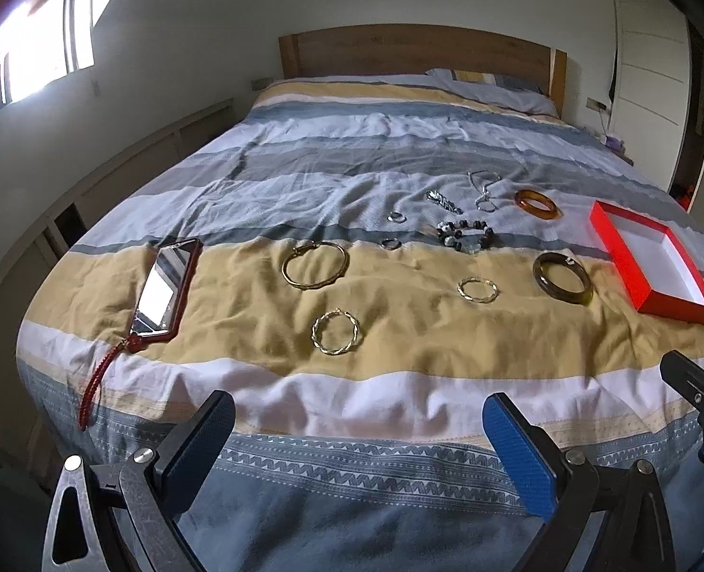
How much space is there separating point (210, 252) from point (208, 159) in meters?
0.489

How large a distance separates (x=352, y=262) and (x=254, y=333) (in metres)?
0.125

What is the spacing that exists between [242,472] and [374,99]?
1.439 meters

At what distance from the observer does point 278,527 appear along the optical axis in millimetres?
113

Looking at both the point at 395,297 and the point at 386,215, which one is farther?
the point at 386,215

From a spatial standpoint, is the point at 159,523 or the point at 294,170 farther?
the point at 294,170

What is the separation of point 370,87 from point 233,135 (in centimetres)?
79.3

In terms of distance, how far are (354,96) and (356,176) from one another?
41.27 inches

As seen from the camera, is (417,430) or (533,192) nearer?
(417,430)

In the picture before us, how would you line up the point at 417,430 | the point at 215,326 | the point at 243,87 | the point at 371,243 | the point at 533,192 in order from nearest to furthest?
the point at 417,430
the point at 215,326
the point at 371,243
the point at 533,192
the point at 243,87

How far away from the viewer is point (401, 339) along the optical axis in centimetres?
22.8

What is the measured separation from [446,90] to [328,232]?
1409 mm

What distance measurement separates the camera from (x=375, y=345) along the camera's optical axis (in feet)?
0.759

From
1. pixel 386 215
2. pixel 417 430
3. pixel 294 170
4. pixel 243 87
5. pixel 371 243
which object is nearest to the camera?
pixel 417 430

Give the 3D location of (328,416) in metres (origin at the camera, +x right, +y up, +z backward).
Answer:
(-0.017, -0.091, -0.191)

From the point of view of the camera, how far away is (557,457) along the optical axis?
0.185 ft

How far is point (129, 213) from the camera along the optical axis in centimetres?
49.5

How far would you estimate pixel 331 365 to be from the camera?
0.228 meters

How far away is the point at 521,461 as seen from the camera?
0.222ft

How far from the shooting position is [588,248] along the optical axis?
1.007 ft

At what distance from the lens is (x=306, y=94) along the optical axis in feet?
4.023

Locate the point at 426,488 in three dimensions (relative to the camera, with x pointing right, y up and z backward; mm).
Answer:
(41, -110, -128)

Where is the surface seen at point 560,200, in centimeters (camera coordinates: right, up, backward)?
(36.5, 16.0, -40.6)
